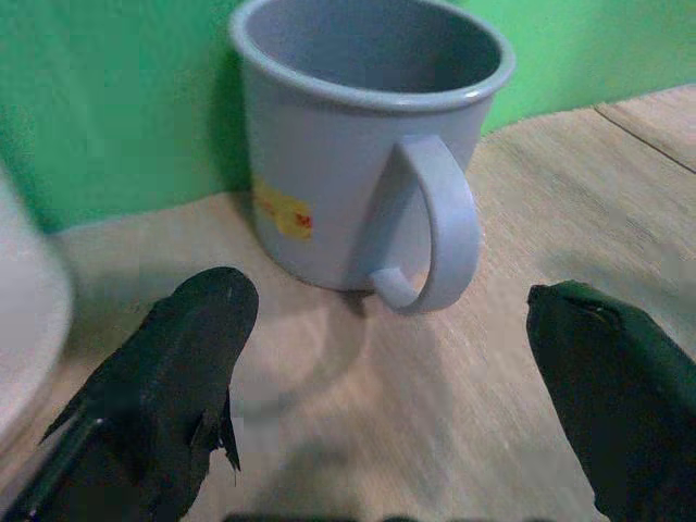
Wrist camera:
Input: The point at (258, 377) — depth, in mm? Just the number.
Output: 159
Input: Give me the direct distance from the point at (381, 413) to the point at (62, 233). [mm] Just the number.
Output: 150
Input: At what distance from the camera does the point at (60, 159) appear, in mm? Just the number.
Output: 163
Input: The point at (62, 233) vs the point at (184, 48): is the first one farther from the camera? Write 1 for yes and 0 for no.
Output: 1
